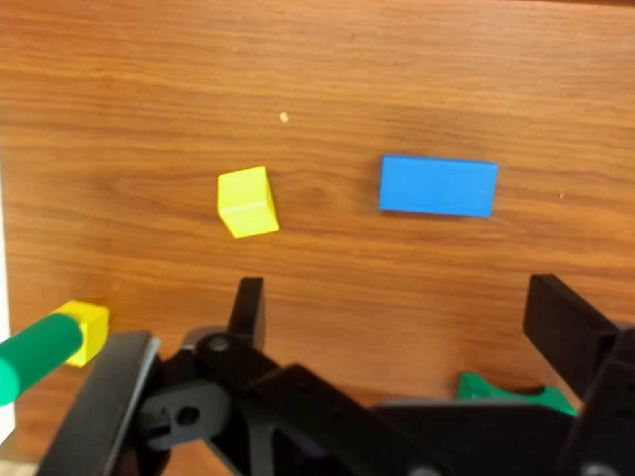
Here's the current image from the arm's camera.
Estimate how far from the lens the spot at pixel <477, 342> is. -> About 31.3 cm.
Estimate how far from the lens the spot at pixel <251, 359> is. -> About 10.7 cm.
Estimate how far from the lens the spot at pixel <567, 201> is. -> About 28.8 cm.
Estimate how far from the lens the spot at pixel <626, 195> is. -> About 28.3 cm.
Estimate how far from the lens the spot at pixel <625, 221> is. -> About 28.6 cm.
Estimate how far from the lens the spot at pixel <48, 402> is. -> About 36.1 cm.
